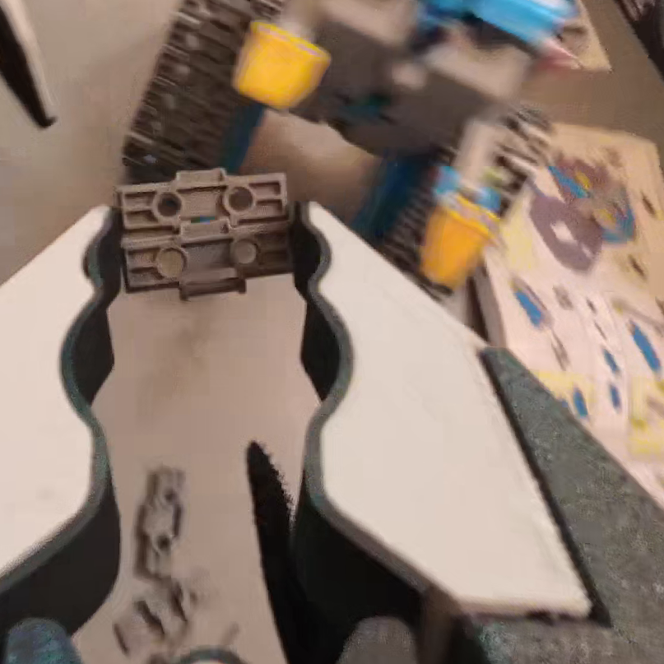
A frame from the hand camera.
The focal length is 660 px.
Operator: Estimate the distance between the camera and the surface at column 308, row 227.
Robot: 12.3 cm
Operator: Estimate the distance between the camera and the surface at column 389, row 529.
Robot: 7.3 cm
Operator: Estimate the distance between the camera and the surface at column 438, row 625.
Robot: 6.8 cm
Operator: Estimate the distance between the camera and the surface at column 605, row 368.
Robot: 33.3 cm
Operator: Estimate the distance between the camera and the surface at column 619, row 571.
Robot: 7.3 cm
